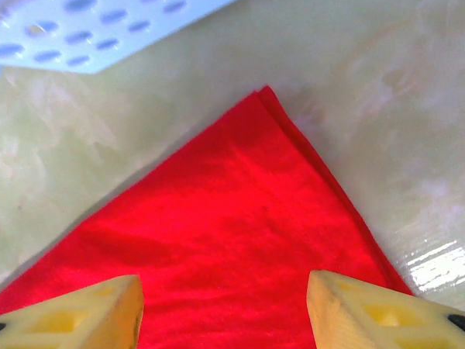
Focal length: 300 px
Input: After mirroring the image left-to-right, is the blue basket near column 73, row 27 on the left or right side?
Output: right
Input: If the robot was trying to centre the blue basket near column 73, row 27, did its aim overshoot to the right?
Output: yes
